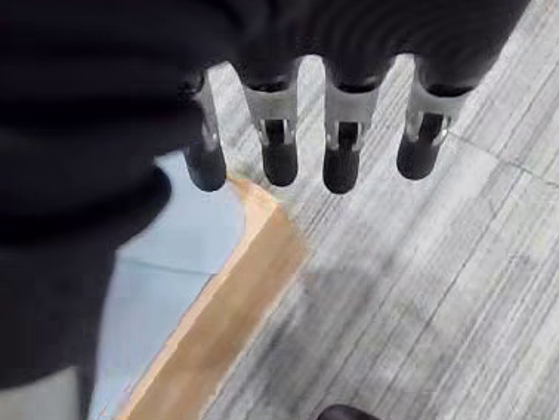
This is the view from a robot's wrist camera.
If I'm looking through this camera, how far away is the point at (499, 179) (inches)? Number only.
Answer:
24.3
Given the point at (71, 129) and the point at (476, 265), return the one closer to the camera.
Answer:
point at (71, 129)
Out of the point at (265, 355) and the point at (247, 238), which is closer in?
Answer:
point at (247, 238)
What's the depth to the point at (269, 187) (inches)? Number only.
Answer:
27.1
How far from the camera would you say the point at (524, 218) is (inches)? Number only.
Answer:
23.5
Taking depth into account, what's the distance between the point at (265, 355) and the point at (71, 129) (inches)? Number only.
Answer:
23.6
